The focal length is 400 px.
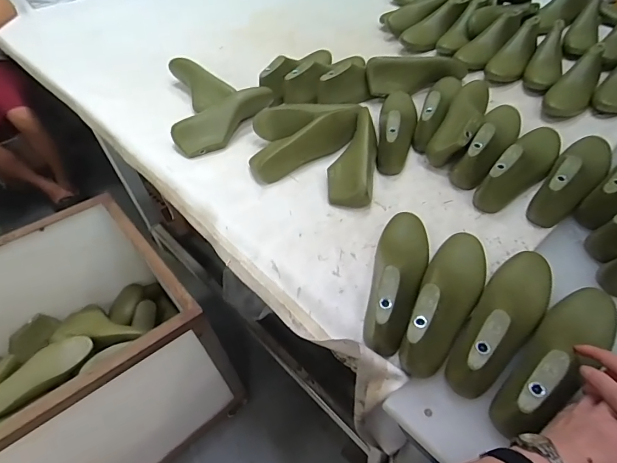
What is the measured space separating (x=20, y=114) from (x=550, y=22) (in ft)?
6.19

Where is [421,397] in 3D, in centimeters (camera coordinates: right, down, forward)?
(15.1, 22.1, 53.6)

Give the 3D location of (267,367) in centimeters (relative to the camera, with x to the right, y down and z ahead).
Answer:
(-13.9, 45.4, 134.8)

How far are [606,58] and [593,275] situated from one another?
63.1 centimetres

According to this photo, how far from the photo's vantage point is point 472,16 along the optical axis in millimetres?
1106

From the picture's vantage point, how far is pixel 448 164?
0.82m

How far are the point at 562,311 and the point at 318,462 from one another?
2.948ft

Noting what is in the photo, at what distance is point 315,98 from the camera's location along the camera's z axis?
997 mm

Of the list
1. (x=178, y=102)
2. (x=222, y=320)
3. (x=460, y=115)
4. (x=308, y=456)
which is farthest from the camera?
(x=222, y=320)

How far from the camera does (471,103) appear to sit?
0.83m

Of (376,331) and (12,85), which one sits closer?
(376,331)

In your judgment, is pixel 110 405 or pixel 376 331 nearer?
pixel 376 331

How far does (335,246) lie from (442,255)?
0.595 ft

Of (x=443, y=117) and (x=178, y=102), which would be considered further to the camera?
(x=178, y=102)

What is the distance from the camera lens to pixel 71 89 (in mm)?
1167

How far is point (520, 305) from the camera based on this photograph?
1.830 feet

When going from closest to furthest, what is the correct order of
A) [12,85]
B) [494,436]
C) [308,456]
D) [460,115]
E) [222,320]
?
[494,436] → [460,115] → [308,456] → [222,320] → [12,85]

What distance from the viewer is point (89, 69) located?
1.28 m

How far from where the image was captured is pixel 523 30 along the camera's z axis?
105.4 centimetres

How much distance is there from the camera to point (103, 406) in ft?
3.77

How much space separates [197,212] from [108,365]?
0.33 m

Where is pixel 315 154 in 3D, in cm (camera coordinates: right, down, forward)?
(1.6, -16.6, 86.7)

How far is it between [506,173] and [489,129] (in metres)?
0.11
